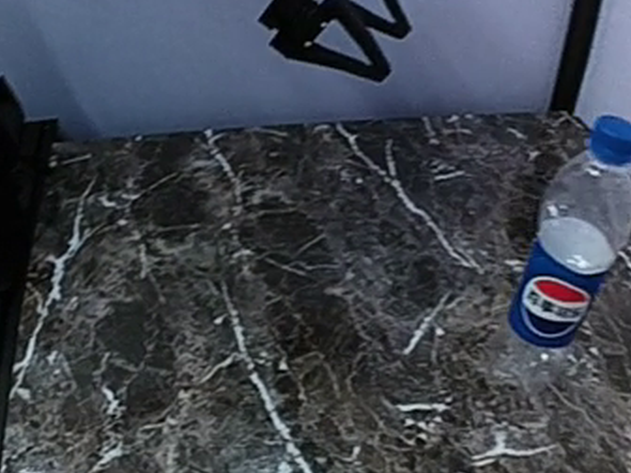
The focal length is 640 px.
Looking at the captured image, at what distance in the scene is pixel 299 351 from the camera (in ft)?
1.70

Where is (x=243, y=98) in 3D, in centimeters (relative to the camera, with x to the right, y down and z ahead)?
(-9.1, -17.6, 80.6)

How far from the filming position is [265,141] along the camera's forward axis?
0.76m

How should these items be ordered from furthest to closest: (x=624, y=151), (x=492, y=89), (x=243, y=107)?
1. (x=492, y=89)
2. (x=243, y=107)
3. (x=624, y=151)

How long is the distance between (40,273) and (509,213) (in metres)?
0.48

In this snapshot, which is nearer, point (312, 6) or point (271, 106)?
point (312, 6)

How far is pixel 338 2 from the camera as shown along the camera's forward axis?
1.504 feet

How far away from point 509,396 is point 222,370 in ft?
0.76

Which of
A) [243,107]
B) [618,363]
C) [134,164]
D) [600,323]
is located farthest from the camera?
[243,107]

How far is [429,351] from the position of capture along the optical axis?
52.8cm

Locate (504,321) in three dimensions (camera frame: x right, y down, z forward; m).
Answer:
(0.170, 0.076, 0.558)

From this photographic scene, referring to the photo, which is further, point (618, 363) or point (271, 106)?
point (271, 106)

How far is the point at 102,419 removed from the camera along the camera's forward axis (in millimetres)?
448

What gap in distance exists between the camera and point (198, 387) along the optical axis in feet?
1.58

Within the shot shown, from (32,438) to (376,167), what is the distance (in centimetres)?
46.6

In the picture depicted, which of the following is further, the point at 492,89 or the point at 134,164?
the point at 492,89

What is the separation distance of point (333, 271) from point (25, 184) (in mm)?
350

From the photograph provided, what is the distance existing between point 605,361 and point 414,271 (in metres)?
0.20

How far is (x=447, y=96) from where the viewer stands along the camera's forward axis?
881 millimetres

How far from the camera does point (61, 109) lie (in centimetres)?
75.2

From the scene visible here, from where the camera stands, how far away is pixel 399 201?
68.3 cm

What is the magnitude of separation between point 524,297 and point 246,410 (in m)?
0.22

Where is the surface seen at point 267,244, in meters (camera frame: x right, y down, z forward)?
(-0.046, 0.008, 0.615)
